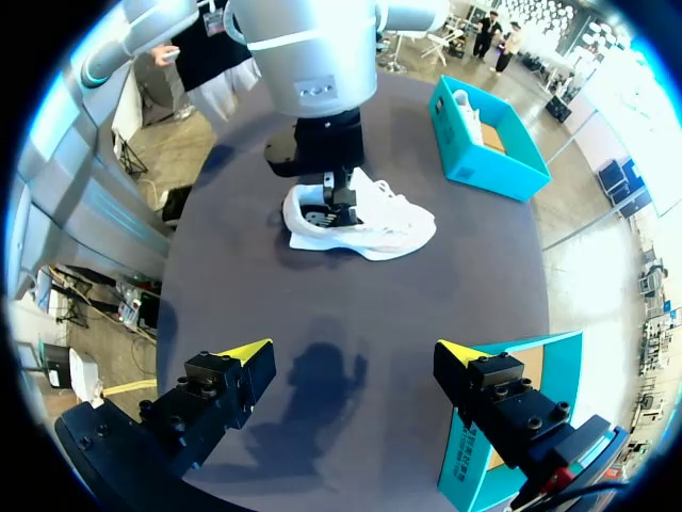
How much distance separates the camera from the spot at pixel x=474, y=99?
553 millimetres.
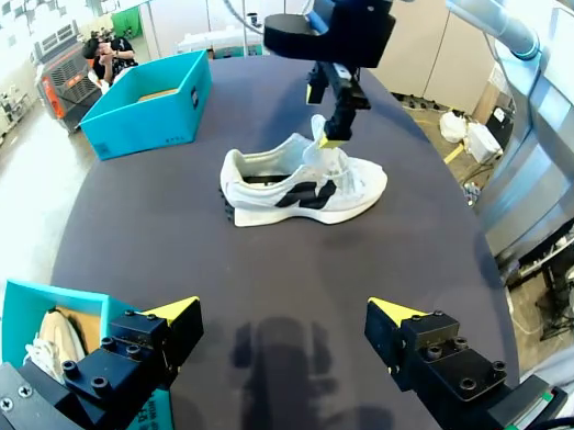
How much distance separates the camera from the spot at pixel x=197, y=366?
258 millimetres.
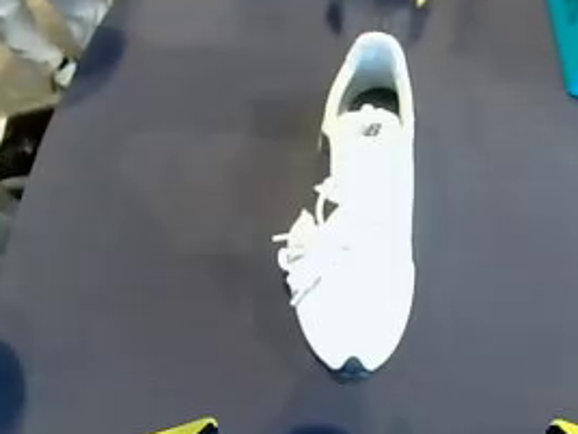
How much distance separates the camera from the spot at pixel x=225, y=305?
414 millimetres.
